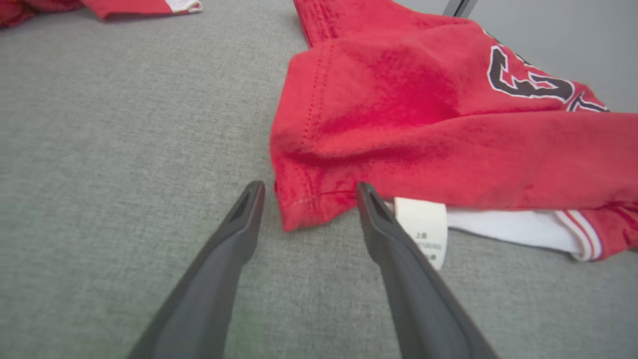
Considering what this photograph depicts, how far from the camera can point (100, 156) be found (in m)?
0.113

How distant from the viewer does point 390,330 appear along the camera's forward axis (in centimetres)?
9.7

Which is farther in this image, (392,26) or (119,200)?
(392,26)

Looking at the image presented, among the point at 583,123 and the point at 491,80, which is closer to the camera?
the point at 583,123

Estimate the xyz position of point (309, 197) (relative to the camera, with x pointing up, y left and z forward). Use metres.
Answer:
(-0.010, 0.004, 0.103)

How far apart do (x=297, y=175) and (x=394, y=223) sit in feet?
0.141

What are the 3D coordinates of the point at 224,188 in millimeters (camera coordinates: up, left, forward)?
(-7, 45, 116)

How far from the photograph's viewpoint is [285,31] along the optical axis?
0.218 meters

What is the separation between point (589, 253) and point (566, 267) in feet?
0.043

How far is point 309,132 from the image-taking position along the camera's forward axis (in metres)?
0.097

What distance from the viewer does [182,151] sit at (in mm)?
122

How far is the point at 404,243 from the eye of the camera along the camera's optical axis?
7.4cm

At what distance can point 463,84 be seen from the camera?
14.9cm

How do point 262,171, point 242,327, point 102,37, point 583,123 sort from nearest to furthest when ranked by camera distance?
point 242,327 < point 262,171 < point 583,123 < point 102,37

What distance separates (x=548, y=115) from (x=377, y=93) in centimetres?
11.3

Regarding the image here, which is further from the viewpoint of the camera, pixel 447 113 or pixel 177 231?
pixel 447 113

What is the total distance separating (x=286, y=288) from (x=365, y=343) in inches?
1.44

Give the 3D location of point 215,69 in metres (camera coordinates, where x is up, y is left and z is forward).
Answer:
(0.070, 0.070, 0.165)

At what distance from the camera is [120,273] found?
9.0 cm

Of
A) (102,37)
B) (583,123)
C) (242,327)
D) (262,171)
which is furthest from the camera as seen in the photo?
(102,37)

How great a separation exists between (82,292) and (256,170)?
8.1 centimetres

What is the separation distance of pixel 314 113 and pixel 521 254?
0.129 meters

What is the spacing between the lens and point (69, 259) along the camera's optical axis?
0.292 feet
